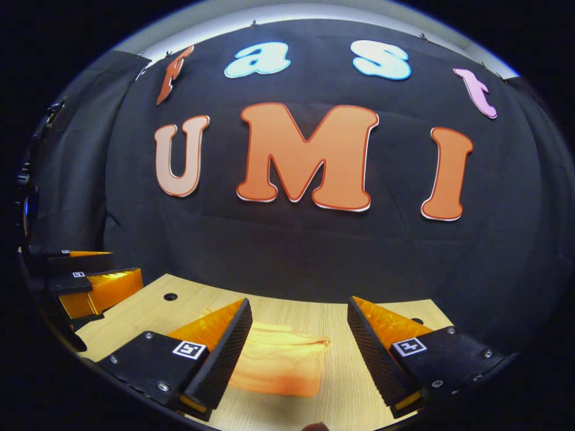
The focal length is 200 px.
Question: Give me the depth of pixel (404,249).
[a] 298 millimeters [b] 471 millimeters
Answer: b

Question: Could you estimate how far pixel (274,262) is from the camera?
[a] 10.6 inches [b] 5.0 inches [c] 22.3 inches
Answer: c

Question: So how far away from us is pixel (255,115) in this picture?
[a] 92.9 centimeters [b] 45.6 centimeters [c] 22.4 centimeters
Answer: b

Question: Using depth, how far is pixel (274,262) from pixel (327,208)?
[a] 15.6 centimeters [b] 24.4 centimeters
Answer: b

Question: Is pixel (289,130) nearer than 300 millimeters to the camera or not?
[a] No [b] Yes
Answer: a

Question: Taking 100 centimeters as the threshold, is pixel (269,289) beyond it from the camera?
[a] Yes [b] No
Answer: b

